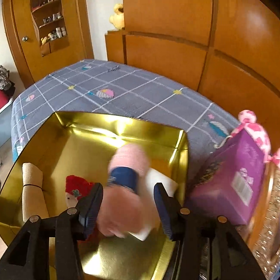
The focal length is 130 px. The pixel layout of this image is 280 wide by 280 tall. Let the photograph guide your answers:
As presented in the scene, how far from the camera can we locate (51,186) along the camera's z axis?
0.624 ft

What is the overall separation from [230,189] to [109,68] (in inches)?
23.84

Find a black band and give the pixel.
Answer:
(33, 185)

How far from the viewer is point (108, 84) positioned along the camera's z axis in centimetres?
41.4

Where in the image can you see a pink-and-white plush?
[260,133]

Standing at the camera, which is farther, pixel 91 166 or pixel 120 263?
pixel 91 166

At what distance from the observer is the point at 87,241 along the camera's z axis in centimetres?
13.9

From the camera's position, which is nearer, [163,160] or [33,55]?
[163,160]

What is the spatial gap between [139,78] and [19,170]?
45.1 centimetres

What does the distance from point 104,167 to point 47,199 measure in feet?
0.399

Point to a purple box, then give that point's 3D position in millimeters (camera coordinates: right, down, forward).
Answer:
[234, 178], at (94, 35, 101)

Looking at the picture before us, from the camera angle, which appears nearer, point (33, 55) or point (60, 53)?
point (33, 55)

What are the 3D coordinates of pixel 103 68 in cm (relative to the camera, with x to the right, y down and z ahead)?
(-16.0, -33.5, 53.0)

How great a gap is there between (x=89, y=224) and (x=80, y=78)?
1.833 feet

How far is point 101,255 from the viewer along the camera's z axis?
127 millimetres

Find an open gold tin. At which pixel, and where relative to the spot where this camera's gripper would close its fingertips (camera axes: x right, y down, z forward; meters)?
(122, 120), offset (-0.020, -0.081, 0.108)

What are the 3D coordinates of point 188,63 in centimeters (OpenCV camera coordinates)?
(16.9, -26.3, 37.4)

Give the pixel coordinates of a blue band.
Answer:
(124, 178)

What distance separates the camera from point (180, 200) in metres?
0.143

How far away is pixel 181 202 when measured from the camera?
136mm

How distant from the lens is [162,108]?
32.7 centimetres

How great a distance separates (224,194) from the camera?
0.306ft
